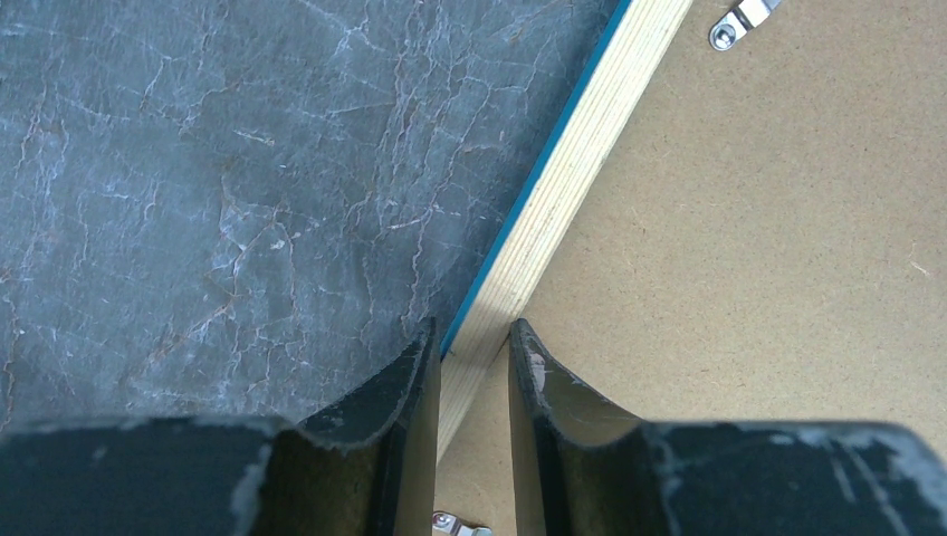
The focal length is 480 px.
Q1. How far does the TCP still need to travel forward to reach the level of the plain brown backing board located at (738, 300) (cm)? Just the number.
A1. 0.7

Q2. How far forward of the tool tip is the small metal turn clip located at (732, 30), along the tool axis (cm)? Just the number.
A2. 5.4

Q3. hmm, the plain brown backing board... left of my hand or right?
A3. right

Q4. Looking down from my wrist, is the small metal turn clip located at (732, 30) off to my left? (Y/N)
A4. N

